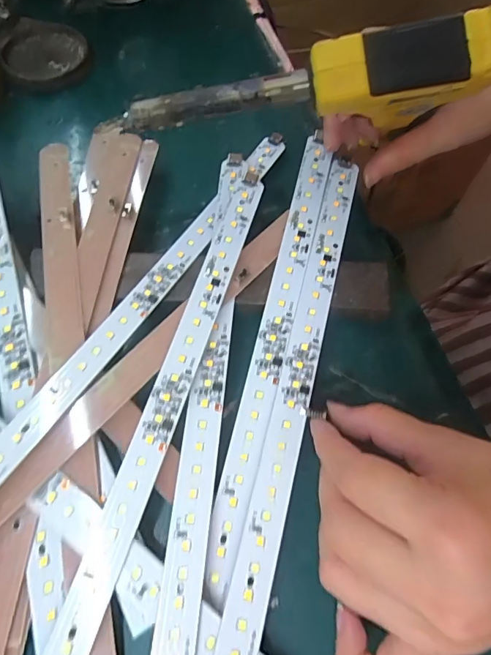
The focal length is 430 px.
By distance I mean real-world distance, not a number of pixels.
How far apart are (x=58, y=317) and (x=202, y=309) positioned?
75mm

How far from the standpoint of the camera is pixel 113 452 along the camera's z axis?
22.1 centimetres

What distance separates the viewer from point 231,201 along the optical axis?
24.7cm

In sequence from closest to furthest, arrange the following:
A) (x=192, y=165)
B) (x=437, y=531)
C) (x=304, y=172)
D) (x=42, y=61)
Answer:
(x=437, y=531), (x=304, y=172), (x=192, y=165), (x=42, y=61)

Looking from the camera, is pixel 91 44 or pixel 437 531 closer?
pixel 437 531

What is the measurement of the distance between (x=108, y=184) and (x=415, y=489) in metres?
0.234

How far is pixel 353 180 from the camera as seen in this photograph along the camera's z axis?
0.842ft

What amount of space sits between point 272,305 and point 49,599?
163mm

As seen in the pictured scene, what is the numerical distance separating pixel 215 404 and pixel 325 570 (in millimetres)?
85

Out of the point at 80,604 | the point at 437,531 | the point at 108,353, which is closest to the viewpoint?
the point at 437,531

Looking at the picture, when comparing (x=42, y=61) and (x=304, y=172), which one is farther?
(x=42, y=61)

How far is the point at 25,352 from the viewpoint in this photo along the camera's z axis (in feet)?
0.765

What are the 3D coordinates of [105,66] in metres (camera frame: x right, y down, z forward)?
(-0.117, -0.219, 0.341)

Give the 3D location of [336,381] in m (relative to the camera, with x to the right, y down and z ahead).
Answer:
(0.051, 0.028, 0.240)

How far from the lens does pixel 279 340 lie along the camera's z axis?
235 mm

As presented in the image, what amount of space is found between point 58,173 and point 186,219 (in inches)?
3.29

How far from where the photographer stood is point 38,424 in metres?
0.213

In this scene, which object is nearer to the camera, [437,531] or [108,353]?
[437,531]

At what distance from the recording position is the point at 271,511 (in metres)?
0.208

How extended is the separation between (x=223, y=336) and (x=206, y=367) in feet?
0.062

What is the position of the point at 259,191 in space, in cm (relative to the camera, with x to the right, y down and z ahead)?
(0.9, -8.2, 24.8)

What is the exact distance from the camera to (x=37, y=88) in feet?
1.061

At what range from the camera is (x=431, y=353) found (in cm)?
24.5
